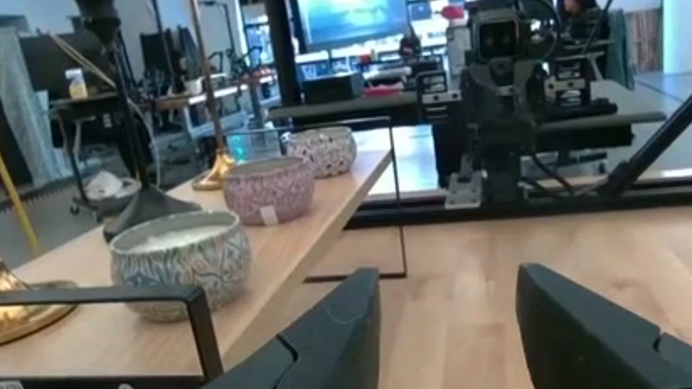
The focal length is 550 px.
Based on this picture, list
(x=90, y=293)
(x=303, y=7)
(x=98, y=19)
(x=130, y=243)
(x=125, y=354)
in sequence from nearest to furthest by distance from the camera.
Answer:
(x=90, y=293) < (x=125, y=354) < (x=130, y=243) < (x=98, y=19) < (x=303, y=7)

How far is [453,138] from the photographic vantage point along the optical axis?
1.071 m

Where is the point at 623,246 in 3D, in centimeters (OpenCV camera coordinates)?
(31.9, 6.0, 59.9)

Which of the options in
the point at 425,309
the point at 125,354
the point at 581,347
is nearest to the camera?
the point at 581,347

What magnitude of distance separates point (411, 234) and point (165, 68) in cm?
514.9

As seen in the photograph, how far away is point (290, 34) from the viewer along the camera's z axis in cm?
118.1

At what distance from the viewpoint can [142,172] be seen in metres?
0.406

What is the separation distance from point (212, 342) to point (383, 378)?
0.263 meters

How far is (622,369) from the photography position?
64 mm

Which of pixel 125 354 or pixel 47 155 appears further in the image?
pixel 47 155

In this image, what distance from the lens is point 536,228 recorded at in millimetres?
702

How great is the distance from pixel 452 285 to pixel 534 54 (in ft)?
0.882

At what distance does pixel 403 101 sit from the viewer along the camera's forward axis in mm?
1084

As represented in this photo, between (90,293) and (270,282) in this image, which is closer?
(90,293)

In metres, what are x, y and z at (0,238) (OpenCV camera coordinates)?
(-2.561, 0.325, 4.283)

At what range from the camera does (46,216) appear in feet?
15.789

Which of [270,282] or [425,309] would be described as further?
[425,309]

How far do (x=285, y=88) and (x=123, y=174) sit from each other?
4.146 metres

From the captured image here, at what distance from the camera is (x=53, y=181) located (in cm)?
529.3

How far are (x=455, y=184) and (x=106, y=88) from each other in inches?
168.83

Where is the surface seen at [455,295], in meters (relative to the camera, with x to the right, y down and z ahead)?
(0.113, 0.104, 0.554)

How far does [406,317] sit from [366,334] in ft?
1.502

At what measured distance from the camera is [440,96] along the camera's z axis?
3.491 feet
